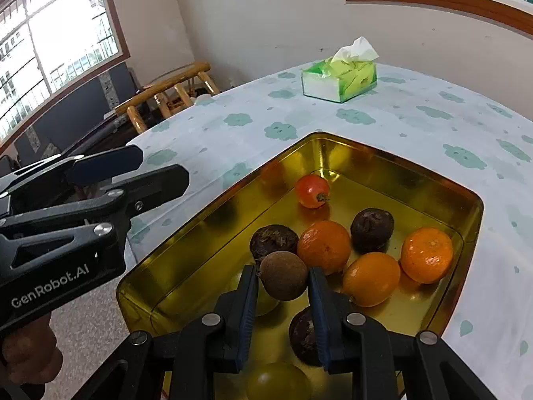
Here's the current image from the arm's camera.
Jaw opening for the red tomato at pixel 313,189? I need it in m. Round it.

~0.03 m

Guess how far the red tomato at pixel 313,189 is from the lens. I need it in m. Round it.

~0.21 m

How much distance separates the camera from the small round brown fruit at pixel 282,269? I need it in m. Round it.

~0.11 m

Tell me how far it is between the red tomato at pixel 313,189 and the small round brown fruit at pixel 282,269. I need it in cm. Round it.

~11 cm

